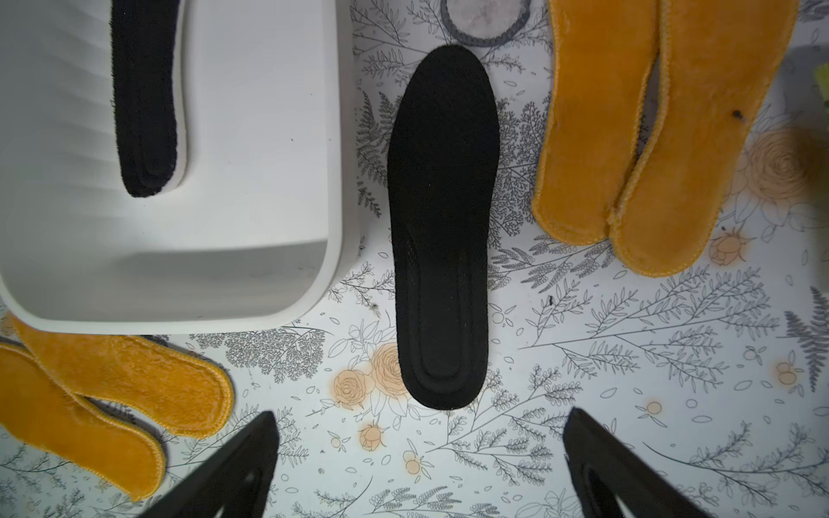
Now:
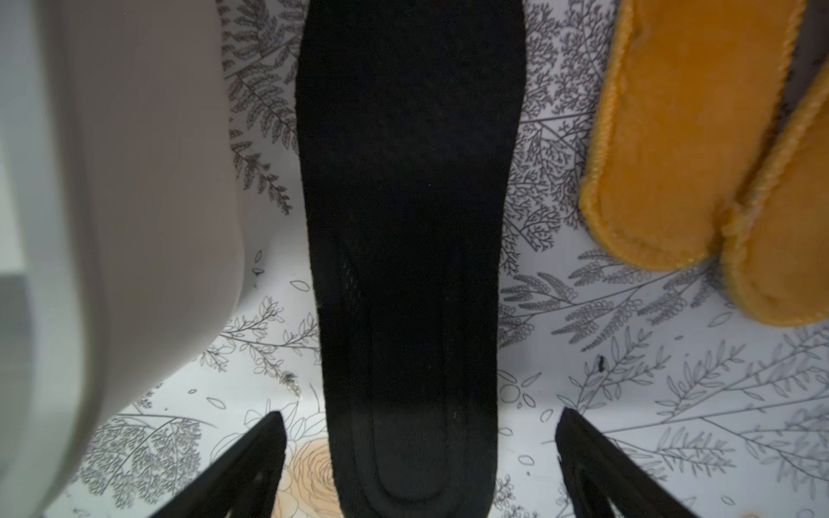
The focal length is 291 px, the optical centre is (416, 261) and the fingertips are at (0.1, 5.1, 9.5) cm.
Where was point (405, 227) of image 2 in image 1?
[439, 223]
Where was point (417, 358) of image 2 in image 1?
[444, 293]
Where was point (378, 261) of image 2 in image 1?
[425, 240]
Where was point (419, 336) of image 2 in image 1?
[445, 280]
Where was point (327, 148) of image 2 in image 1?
[401, 184]
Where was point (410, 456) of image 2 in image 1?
[440, 350]
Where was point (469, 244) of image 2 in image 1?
[472, 231]
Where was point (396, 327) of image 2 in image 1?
[433, 275]
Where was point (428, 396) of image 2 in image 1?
[451, 315]
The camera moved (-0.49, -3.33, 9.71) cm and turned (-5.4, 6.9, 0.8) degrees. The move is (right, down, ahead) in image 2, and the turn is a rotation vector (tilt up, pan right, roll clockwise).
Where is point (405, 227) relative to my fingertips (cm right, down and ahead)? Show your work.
Match in image 1: (439, 223)
Lens distortion: small, but non-square pixels can throw off triangulation
Depth by eye ≈ 10.5 cm
Right of the camera = (x − centre x) × depth ÷ focal length = (405 − 416) × 10.5 ÷ 291 = -0.4 cm
Down from the camera = (y − centre y) × depth ÷ focal length = (227 − 261) × 10.5 ÷ 291 = -1.2 cm
Offset = (right, down, depth) − fingertips = (-0.4, -1.2, 10.5) − (0.1, 5.1, 9.5) = (-0.5, -6.3, 1.0) cm
Between the fingers? no
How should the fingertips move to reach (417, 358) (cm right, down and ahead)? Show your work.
Match in image 1: (444, 293)
Lens distortion: small
Without the rotation = (444, 293) rotated by (5.4, -6.9, -0.8) degrees = (409, 265)
Parallax in y = 265 − 358 = -93 px
Pixels from centre = 265 − 261 = 4 px
Depth = (focal length × move down − pixels from centre × move ahead) ÷ parallax = (291 × (-3.33) − 4 × 9.71) ÷ (-93) = (-969.03 − 38.84) ÷ (-93) = -1007.87 ÷ (-93) = 10.8 cm
Right of the camera ≈ 0.0 cm
Down from the camera ≈ 3.4 cm
Offset = (right, down, depth) − fingertips = (0.0, 3.4, 10.8) − (0.1, 5.1, 9.5) = (-0.1, -1.7, 1.3) cm
Between the fingers? no
